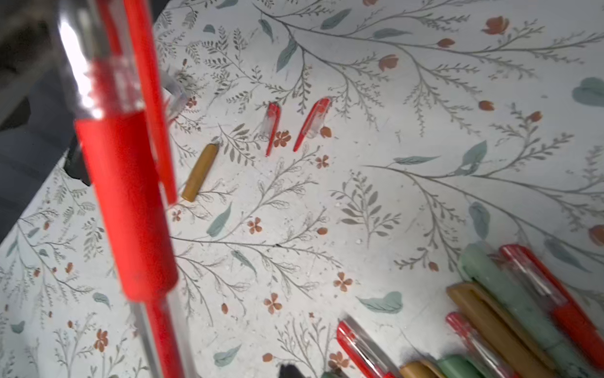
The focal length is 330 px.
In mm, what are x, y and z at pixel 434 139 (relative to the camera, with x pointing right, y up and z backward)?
(92, 33, -265)

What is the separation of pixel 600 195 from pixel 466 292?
0.297 ft

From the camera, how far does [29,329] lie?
307 millimetres

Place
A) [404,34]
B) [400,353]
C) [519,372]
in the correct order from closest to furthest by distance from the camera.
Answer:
1. [519,372]
2. [400,353]
3. [404,34]

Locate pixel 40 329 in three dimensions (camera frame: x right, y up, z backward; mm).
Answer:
(-285, -144, -303)

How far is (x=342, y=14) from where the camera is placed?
1.099 feet

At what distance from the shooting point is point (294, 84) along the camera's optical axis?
0.321 m

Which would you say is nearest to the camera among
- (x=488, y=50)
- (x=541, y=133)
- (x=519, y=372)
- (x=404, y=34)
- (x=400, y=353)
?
(x=519, y=372)

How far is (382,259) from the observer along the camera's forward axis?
242mm

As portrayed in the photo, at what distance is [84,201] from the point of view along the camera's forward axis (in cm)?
35.2

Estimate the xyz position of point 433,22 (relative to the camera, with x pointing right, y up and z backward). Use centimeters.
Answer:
(10.3, 12.7, -30.1)

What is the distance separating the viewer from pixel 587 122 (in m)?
0.243

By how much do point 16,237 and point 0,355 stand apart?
0.449 feet

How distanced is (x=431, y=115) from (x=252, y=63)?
0.181m

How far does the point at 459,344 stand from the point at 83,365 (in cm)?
31.2

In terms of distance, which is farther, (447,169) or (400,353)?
(447,169)

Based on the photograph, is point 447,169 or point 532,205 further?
point 447,169

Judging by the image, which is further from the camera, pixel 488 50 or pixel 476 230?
pixel 488 50

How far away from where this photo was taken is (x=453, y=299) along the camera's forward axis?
215 millimetres

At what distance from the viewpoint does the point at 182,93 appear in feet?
1.132

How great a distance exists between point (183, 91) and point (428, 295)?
29.2 centimetres

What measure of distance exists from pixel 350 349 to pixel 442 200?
0.368ft

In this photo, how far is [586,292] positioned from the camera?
0.692ft
